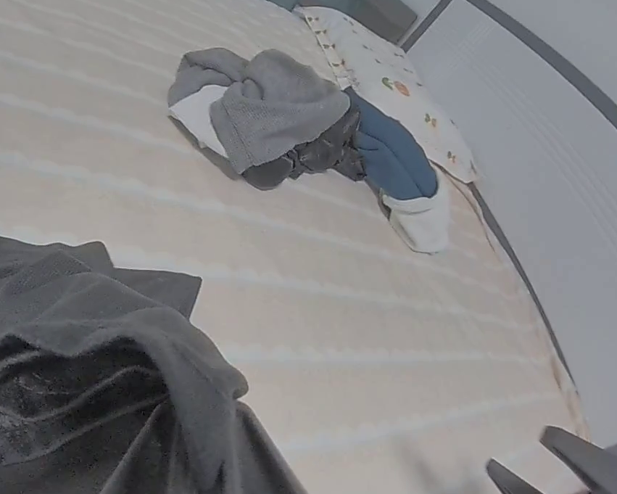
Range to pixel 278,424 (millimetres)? It's about 295 millimetres away.
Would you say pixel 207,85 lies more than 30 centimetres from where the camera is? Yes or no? Yes.
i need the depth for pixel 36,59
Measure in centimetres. About 31.7 centimetres.
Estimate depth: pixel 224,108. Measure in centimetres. The depth is 38.7 centimetres.
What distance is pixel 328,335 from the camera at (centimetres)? Depth: 38.9 centimetres.
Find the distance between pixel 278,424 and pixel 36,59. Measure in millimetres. 452 millimetres or so.
